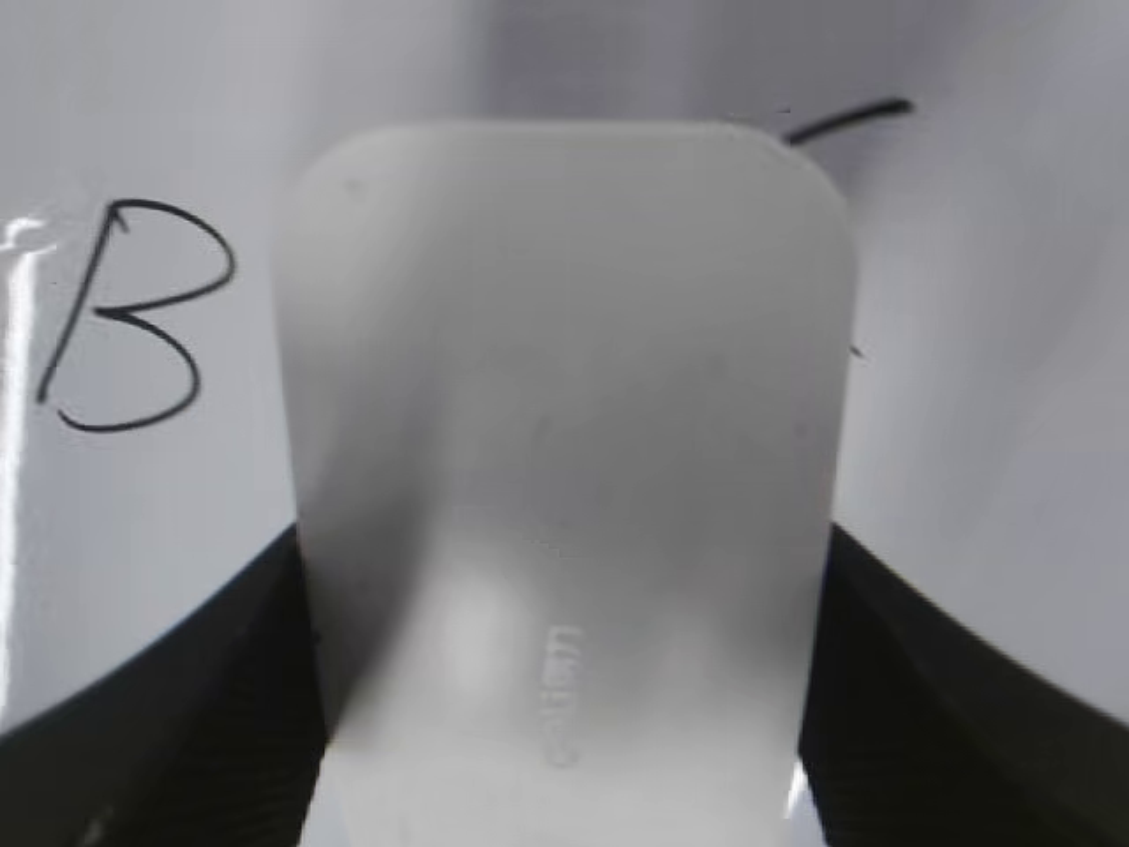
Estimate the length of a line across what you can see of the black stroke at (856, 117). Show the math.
Real size ≈ 2.5 cm
Opposite edges: (782, 141), (910, 101)
Size in pixels = √((910 − 782)² + (141 − 101)²) = 134 px
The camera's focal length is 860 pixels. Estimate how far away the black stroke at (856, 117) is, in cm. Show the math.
Distance from the camera = focal length × real size / size in pixels = 860 × 2.5 / 134 = 16.0 cm
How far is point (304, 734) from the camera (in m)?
0.100
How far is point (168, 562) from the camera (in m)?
0.213
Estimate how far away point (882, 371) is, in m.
0.187
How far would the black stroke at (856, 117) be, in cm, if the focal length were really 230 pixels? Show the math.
Distance from the camera = focal length × real size / size in pixels = 230 × 2.5 / 134 = 4.3 cm
